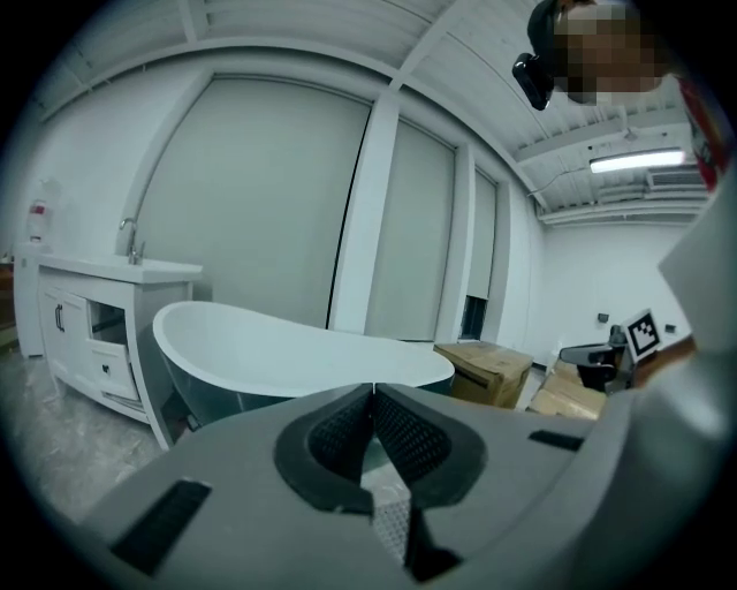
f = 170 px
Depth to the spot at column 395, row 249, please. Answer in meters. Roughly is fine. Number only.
1.3
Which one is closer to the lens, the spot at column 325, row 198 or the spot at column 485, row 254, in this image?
spot at column 325, row 198
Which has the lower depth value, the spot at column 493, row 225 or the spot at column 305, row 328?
spot at column 305, row 328
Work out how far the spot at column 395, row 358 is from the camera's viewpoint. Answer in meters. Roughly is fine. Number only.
1.1
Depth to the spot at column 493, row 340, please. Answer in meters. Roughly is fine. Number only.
1.7
